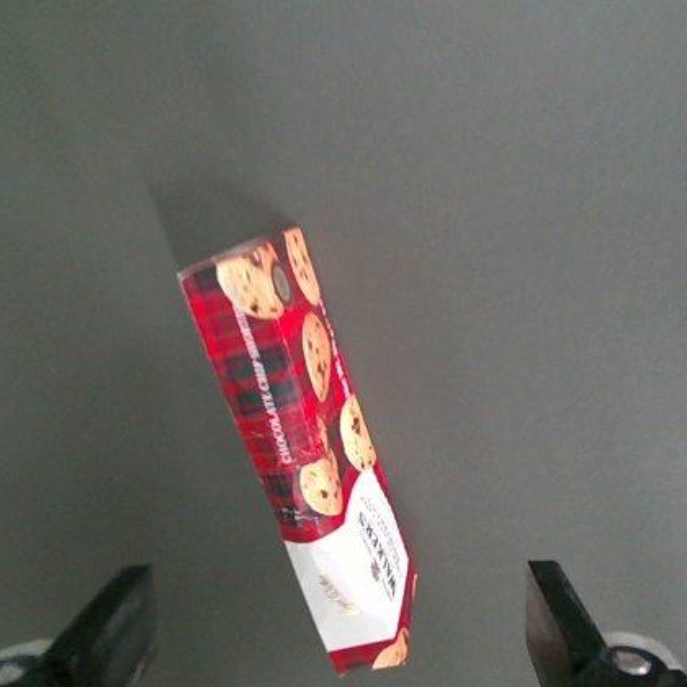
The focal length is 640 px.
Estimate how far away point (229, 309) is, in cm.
28.3
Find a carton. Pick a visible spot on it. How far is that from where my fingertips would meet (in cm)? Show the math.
Where the fingertips would meet: pixel (335, 565), depth ≈ 16.3 cm
Carton: pixel (305, 435), depth ≈ 30.2 cm
Forward = object depth - fingertip depth = 30.2 - 16.3 = 13.9 cm
Right of the fingertips ≈ -2.5 cm
Down from the fingertips ≈ -1.7 cm
Straight-line distance = sqrt(forward^2 + right^2 + down^2) = sqrt(13.9^2 + (-2.5)^2 + (-1.7)^2) = 14.2 cm
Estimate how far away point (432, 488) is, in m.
0.402
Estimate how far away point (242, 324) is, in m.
0.284
